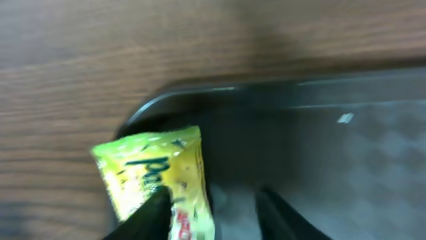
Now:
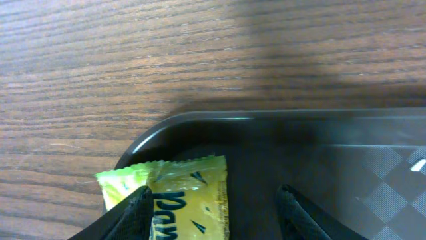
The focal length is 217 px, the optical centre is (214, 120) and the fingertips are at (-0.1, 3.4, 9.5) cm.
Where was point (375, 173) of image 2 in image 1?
[317, 126]
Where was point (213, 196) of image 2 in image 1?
[191, 158]
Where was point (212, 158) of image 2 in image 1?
[189, 128]
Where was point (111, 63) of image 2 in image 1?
[102, 52]
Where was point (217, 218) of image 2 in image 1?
[196, 175]
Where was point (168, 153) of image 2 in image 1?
[154, 124]
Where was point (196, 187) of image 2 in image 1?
[177, 152]
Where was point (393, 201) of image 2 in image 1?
[331, 147]
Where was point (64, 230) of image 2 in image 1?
[73, 195]
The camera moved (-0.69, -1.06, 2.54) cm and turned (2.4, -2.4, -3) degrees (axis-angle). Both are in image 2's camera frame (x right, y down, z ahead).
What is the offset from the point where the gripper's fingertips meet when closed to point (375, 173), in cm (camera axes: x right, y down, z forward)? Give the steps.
Same point in image 1: (317, 126)
Lens distortion: small
Without the rotation = (317, 126) rotated by (-2.4, 2.4, 3) degrees = (328, 141)
Parallax in x = 328 - 375 = -47 px
Pixels from centre = 328 - 214 = 114 px
Depth = (focal length × move right - pixels from centre × move ahead) / parallax = (217 × (-0.69) - 114 × 2.54) / (-47) = (-149.73 - 289.56) / (-47) = -439.29 / (-47) = 9.3 cm
Right of the camera ≈ 7.1 cm
Down from the camera ≈ 2.3 cm
From the fingertips = (right, down, depth) - fingertips = (7.1, 2.3, 9.3) - (-0.1, 3.4, 9.5) = (7.2, -1.1, -0.2) cm
Between the fingers? no
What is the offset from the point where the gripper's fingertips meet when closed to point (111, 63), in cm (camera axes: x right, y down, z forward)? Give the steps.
Same point in image 1: (102, 52)
Lens distortion: small
Without the rotation = (102, 52) rotated by (-2.4, 2.4, 3) degrees = (118, 58)
Parallax in x = 118 - 111 = 7 px, too small to triangulate
Depth by eye ≈ 13.5 cm
Right of the camera = (x - centre x) × depth / focal length = (111 - 214) × 13.5 / 217 = -6.4 cm
Down from the camera = (y - centre y) × depth / focal length = (63 - 120) × 13.5 / 217 = -3.5 cm
From the fingertips = (right, down, depth) - fingertips = (-6.4, -3.5, 13.5) - (-0.1, 3.4, 9.5) = (-6.3, -6.9, 4.0) cm
Between the fingers? no
